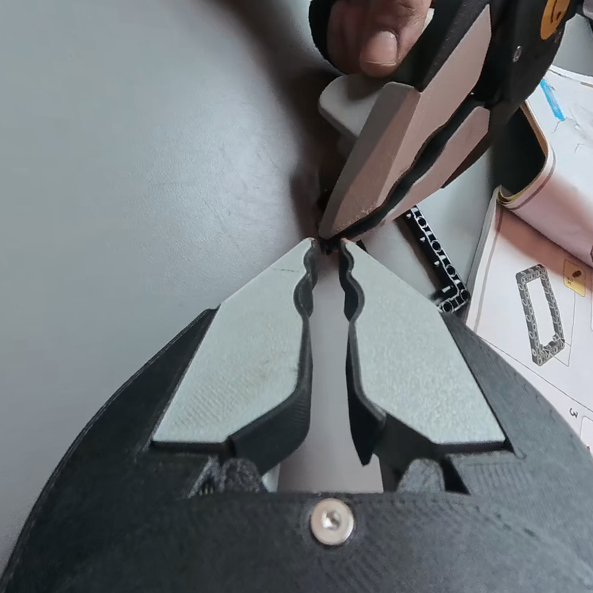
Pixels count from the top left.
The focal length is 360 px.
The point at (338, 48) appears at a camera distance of 18.1 centimeters.
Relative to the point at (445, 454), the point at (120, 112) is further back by 10.4 centimeters.
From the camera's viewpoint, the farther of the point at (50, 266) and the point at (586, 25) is the point at (586, 25).
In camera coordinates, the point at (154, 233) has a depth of 15.6 centimeters.
